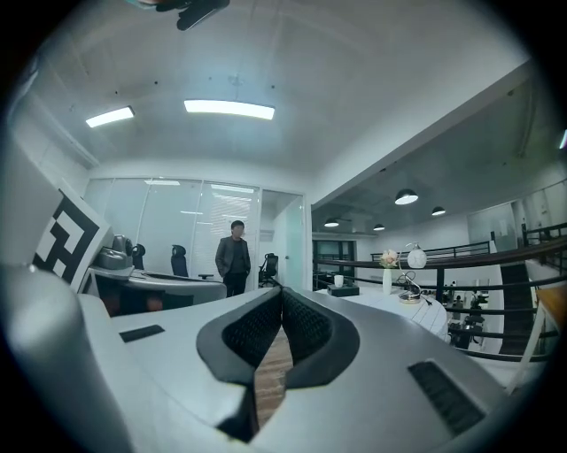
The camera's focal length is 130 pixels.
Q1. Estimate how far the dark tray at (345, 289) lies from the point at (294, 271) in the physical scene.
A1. 1.93 m.

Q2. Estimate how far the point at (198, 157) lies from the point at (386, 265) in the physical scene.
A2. 3.23 m.

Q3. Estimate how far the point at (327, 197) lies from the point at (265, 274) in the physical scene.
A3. 3.23 m.

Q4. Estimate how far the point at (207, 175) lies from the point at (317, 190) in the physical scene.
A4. 2.13 m.

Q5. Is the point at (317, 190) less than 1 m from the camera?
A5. No.

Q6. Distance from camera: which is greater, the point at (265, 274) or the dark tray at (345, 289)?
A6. The point at (265, 274).

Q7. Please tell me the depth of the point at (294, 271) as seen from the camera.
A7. 2.80 m.

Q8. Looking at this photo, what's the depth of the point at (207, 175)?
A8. 2.20 m.

